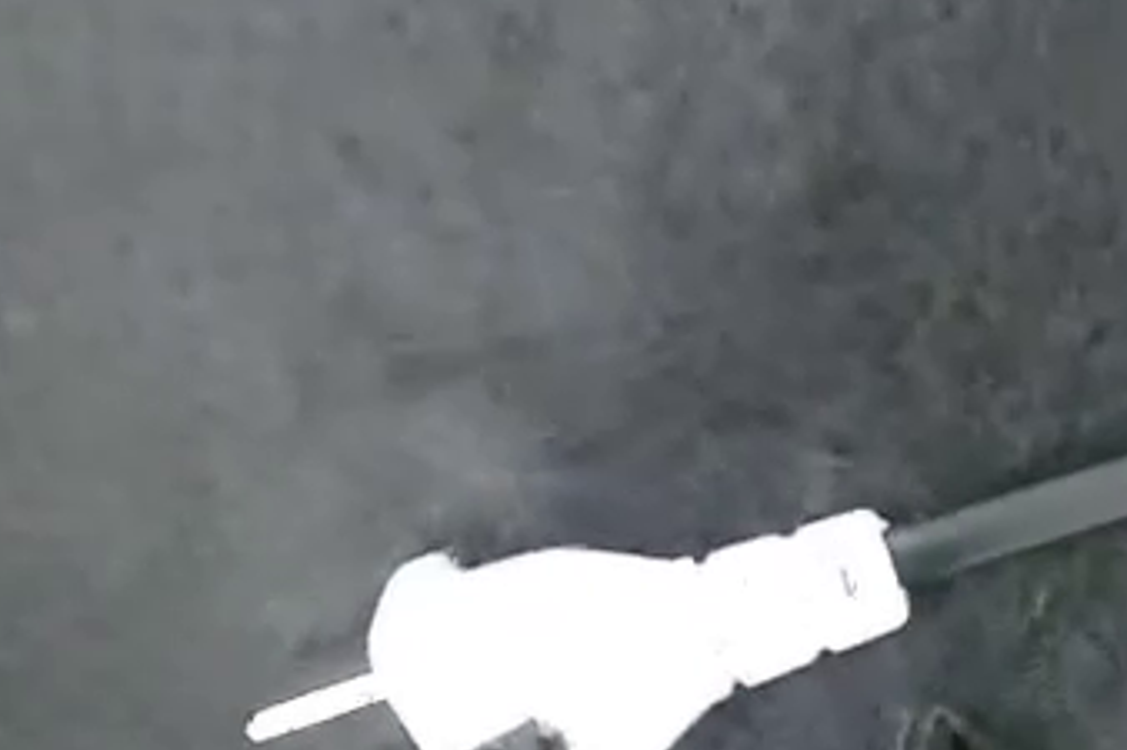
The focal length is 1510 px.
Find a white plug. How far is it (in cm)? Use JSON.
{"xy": [608, 648], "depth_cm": 11.8}
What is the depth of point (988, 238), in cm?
11.1
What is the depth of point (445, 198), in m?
0.11
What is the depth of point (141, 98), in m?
0.11
